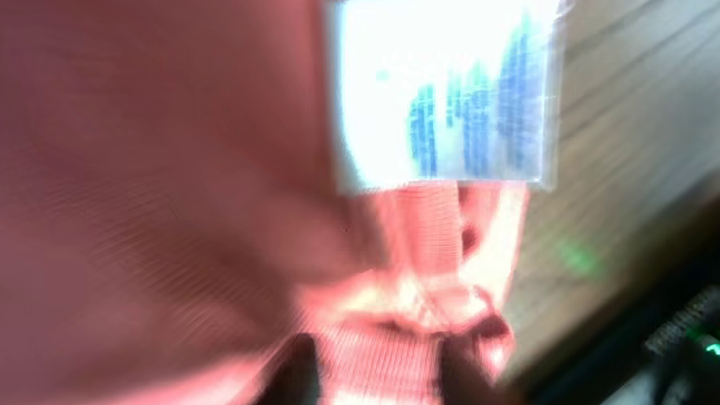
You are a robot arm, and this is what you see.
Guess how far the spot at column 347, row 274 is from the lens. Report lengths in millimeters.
It's about 127 mm away.
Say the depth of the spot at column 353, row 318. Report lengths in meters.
Close to 0.133 m.
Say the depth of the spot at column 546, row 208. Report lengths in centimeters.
Depth: 16.0 cm.
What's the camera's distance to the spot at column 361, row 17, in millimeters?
Approximately 101 mm.
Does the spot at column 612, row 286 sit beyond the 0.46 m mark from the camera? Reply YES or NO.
NO.
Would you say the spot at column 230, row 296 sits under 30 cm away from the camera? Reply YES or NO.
YES.
